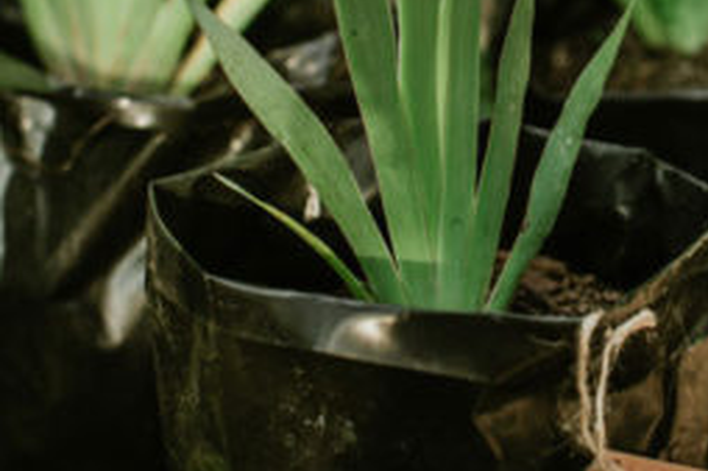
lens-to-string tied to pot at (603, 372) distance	66 centimeters
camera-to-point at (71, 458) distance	85 centimeters
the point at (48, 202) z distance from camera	82 centimeters
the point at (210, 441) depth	69 centimeters
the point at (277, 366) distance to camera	67 centimeters
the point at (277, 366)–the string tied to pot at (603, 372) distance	9 centimeters
